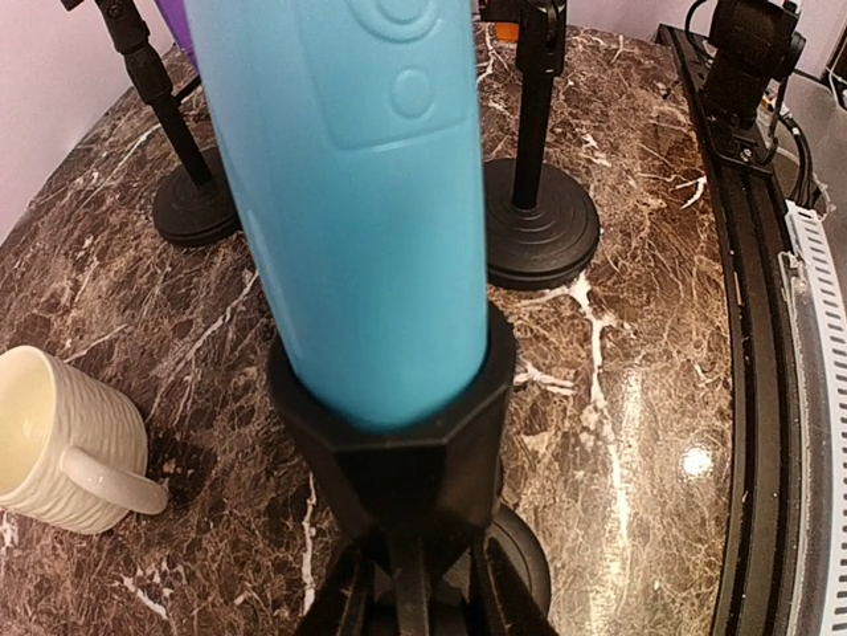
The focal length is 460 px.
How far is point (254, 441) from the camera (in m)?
0.247
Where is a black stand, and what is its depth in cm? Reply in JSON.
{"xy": [543, 221], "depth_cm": 28.8}
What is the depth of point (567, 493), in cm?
22.0
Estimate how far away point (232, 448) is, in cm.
24.6
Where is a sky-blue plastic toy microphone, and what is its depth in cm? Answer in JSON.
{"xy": [342, 100], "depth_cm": 4.0}
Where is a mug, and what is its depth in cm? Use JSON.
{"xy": [72, 433], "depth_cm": 18.1}
